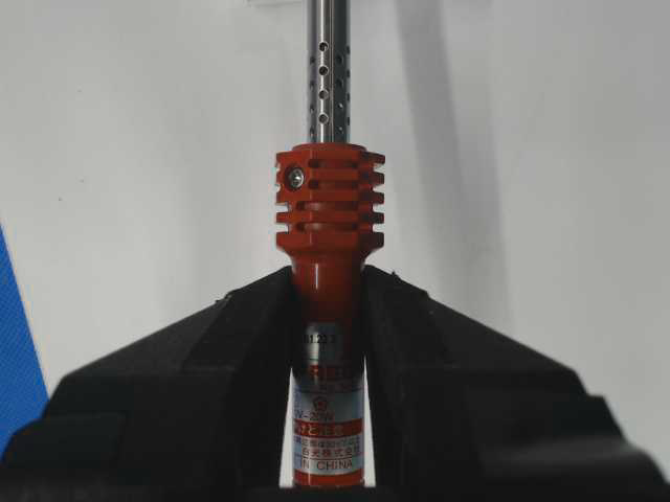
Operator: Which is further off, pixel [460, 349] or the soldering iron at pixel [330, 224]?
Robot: The soldering iron at pixel [330, 224].
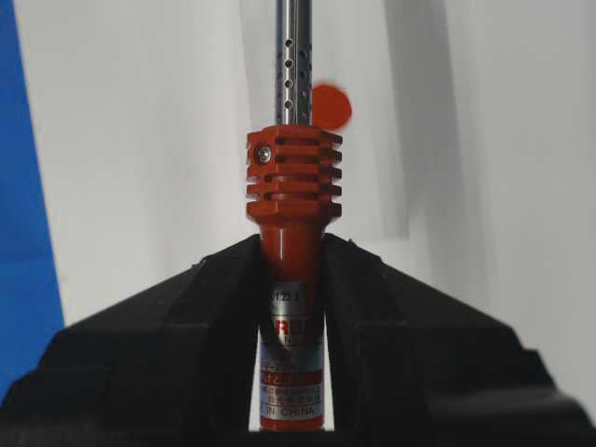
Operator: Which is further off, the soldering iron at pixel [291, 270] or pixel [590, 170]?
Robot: Pixel [590, 170].
